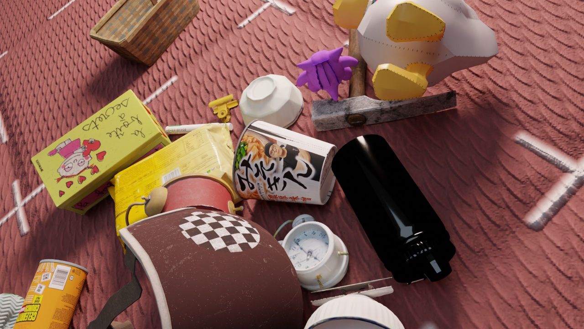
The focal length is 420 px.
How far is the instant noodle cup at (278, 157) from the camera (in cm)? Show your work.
Edge pixels: (234, 152), (336, 151)
True size across the view ≈ 14.9 cm
Size in the image = √((336 − 234)² + (152 − 151)²) = 102 px
Distance from the camera = focal length × true size ÷ size in the image = 420 × 14.9 ÷ 102 = 61.4 cm
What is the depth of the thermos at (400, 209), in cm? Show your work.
Edge pixels: (346, 143), (438, 280)
True size across the view ≈ 20.8 cm
Size in the image = √((438 − 346)² + (280 − 143)²) = 165 px
Distance from the camera = focal length × true size ÷ size in the image = 420 × 20.8 ÷ 165 = 52.9 cm
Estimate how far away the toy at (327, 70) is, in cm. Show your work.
Edge pixels: (339, 47), (316, 92)
True size across the view ≈ 7.7 cm
Size in the image = √((339 − 316)² + (92 − 47)²) = 51 px
Distance from the camera = focal length × true size ÷ size in the image = 420 × 7.7 ÷ 51 = 63.4 cm
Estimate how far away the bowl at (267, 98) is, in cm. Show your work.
Edge pixels: (238, 102), (303, 102)
True size across the view ≈ 11.4 cm
Size in the image = 303 − 238 = 65 px
Distance from the camera = focal length × true size ÷ size in the image = 420 × 11.4 ÷ 65 = 73.7 cm
